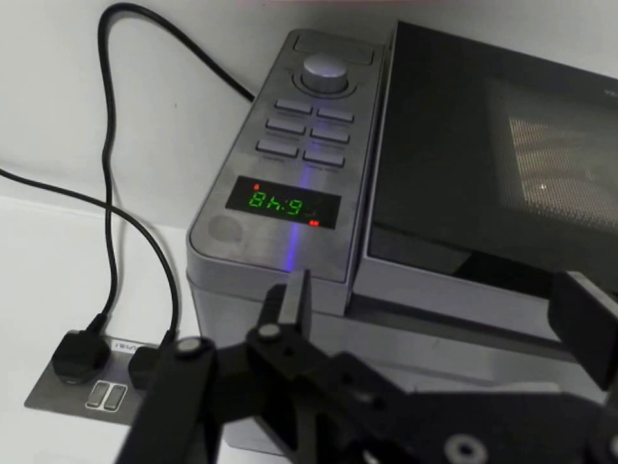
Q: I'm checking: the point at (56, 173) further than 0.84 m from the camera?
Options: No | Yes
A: No
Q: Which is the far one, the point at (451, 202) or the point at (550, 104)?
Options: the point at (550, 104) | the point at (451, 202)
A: the point at (550, 104)
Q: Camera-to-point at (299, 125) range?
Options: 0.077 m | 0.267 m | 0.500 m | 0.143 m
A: 0.267 m
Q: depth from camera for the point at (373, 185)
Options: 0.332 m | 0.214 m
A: 0.214 m
